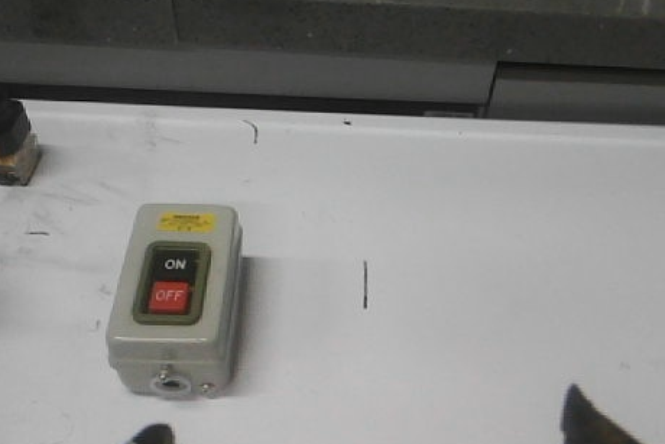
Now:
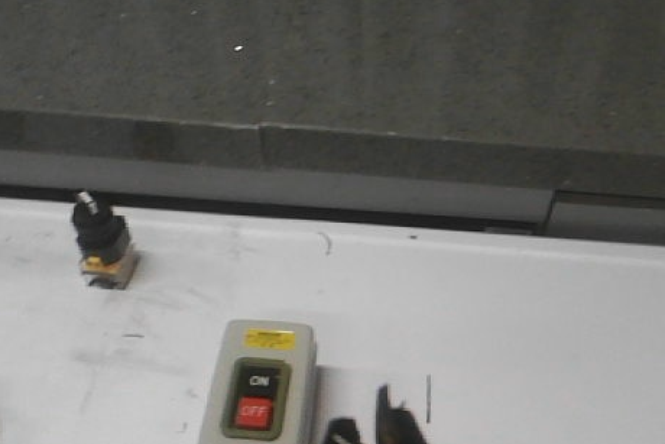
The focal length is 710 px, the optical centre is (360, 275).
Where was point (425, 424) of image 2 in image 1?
[361, 309]
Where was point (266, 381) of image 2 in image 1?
[183, 264]
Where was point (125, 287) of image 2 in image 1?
[27, 182]
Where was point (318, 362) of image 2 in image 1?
[245, 250]
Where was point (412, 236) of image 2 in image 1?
[346, 122]
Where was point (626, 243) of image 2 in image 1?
[574, 123]
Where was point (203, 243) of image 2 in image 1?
[115, 135]
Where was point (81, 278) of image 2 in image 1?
out of view
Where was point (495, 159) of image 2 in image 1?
[432, 27]
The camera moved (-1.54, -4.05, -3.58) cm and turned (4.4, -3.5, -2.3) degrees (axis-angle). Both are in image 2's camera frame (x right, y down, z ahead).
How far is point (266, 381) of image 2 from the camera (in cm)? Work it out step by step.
Same point in image 1: (183, 264)
Lens distortion: small
Corrected for the turn = (183, 264) rotated by (-4.4, 3.5, 2.3) degrees = (228, 312)
Shift in y = 312 - 381 = -69 px
Pixels from centre = 312 - 275 = 37 px
Depth = (focal length · move down - pixels from centre · move ahead) / shift = (710 · (-4.05) - 37 · (-3.58)) / (-69) = (-2875.5 - (-132.46)) / (-69) = -2743.04 / (-69) = 39.8 cm
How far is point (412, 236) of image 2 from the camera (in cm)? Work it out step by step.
Same point in image 1: (346, 122)
Lens distortion: small
Corrected for the turn = (346, 122) rotated by (-4.4, 3.5, 2.3) degrees = (394, 179)
Shift in y = 179 - 236 = -57 px
Pixels from centre = 179 - 275 = -96 px
Depth = (focal length · move down - pixels from centre · move ahead) / shift = (710 · (-4.05) - (-96) · (-3.58)) / (-57) = (-2875.5 - 343.68) / (-57) = -3219.18 / (-57) = 56.5 cm
